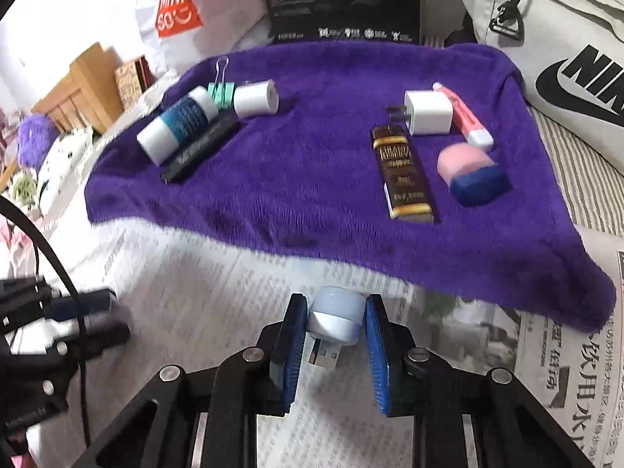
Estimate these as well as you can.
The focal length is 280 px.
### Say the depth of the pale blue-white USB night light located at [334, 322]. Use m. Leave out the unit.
0.105

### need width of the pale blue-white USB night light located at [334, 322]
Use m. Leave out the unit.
0.022

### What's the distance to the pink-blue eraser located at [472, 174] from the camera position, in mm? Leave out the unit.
136

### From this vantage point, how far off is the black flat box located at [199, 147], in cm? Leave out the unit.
19.1

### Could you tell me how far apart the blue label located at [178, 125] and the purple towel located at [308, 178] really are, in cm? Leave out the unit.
13.2

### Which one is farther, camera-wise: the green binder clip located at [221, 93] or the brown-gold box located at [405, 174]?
green binder clip

